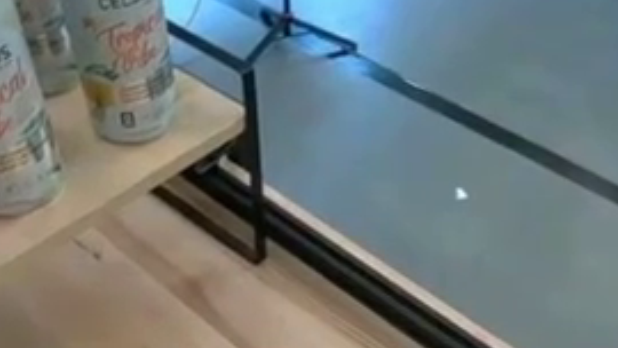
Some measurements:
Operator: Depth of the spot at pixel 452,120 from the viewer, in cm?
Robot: 223.3 centimeters
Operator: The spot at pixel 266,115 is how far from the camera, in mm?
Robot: 2251 millimeters
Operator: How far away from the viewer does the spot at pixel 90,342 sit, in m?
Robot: 0.537 meters
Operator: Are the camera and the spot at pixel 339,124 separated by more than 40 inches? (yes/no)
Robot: Yes
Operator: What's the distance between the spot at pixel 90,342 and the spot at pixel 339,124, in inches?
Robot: 67.9 inches
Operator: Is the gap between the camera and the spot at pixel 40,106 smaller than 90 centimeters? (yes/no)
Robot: Yes
